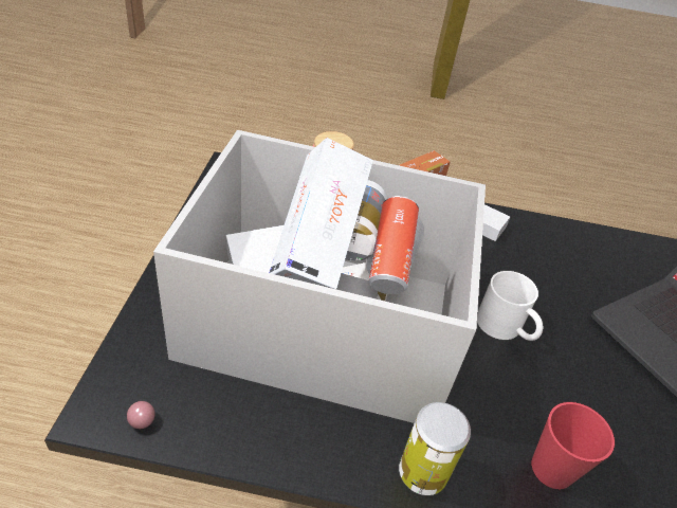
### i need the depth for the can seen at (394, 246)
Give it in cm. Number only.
79

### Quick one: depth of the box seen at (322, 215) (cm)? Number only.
75

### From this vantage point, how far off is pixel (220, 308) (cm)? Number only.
77

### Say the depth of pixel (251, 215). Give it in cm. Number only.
104

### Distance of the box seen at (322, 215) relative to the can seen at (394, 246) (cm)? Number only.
11

